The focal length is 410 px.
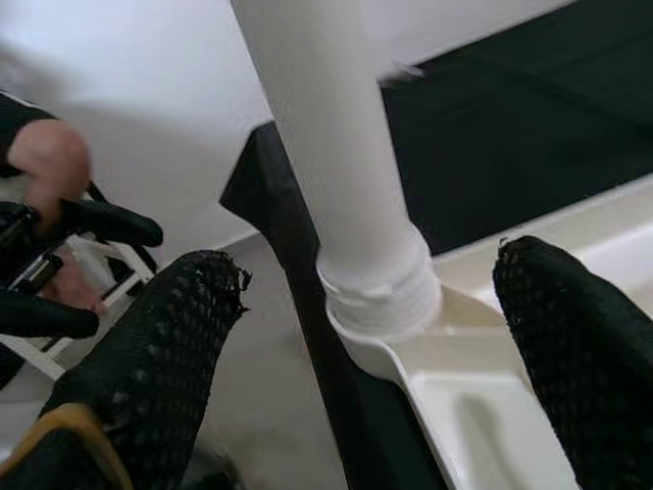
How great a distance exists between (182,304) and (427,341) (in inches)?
5.59

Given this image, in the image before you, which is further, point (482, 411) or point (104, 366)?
point (482, 411)

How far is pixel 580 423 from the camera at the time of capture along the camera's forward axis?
0.07 meters

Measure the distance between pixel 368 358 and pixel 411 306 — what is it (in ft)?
0.11

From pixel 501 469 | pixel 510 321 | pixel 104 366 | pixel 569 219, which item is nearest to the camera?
pixel 104 366

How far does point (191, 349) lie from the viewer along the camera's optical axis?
0.240 feet

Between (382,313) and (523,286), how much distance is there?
0.10m

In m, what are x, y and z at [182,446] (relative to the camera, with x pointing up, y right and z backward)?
(-0.035, -0.024, -0.068)

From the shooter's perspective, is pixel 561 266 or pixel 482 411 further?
pixel 482 411

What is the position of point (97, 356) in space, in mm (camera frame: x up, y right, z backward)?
(-18, -35, -63)

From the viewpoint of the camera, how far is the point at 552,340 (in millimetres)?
75

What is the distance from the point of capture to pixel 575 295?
7.2 cm

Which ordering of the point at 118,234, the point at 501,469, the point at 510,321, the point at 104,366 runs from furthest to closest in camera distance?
the point at 118,234
the point at 501,469
the point at 510,321
the point at 104,366

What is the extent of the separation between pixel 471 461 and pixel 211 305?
0.452 ft

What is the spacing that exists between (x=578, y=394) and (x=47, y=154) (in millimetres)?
1106

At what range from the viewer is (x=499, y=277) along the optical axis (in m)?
0.10

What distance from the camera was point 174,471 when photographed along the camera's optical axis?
6.6 cm

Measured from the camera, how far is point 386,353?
0.614 ft

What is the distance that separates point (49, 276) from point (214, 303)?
26.7 centimetres

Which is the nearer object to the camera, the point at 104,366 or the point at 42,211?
the point at 104,366

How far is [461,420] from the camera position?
0.584 ft

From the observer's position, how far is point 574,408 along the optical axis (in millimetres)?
68

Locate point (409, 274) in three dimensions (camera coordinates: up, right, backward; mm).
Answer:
(-16, 38, -185)
